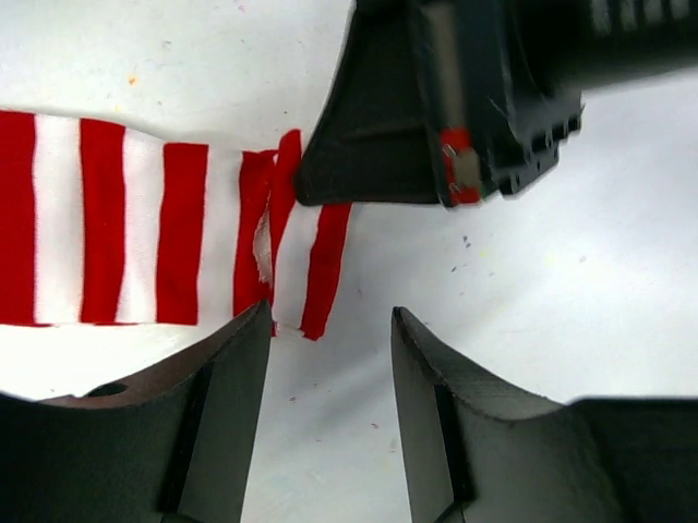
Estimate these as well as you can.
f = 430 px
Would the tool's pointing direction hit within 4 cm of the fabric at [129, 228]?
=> no
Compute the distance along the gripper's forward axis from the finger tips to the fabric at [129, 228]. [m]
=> Around 0.040 m forward.
